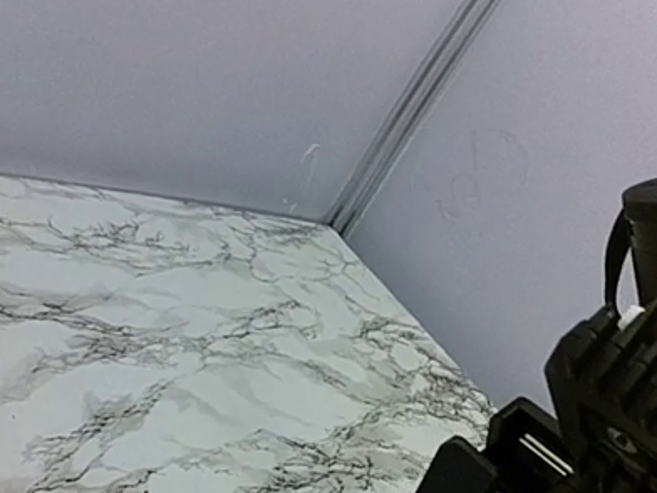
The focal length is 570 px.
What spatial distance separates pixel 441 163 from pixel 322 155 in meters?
0.160

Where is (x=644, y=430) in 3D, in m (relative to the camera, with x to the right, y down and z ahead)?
(0.050, 0.029, 0.077)

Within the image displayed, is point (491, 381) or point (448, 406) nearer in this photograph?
point (448, 406)

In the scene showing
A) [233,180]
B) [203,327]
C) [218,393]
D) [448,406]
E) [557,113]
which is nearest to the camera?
[218,393]

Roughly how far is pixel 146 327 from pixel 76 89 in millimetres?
262

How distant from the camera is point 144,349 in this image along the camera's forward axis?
1.309ft

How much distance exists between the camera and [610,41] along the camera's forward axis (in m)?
0.593

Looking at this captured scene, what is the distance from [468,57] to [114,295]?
0.554 m

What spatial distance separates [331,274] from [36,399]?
1.337ft

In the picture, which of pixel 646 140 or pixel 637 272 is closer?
pixel 637 272

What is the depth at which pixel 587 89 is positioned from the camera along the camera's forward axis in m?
0.610

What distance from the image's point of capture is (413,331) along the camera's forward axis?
64.4 cm

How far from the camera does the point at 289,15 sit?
1.962ft

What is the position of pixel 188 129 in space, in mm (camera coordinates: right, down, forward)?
(-158, -132, 620)

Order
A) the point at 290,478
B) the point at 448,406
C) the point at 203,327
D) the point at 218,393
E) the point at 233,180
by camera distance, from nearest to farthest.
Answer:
the point at 290,478
the point at 218,393
the point at 203,327
the point at 448,406
the point at 233,180

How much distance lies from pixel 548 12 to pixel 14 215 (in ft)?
2.134

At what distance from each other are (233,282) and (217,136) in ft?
0.654

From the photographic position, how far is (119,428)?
325mm

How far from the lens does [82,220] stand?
0.499 metres

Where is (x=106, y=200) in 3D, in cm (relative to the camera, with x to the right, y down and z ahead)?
(-22.8, -5.1, 55.2)

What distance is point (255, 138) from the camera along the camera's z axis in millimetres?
683

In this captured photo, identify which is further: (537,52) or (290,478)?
(537,52)

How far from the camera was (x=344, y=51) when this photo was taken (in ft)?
2.195
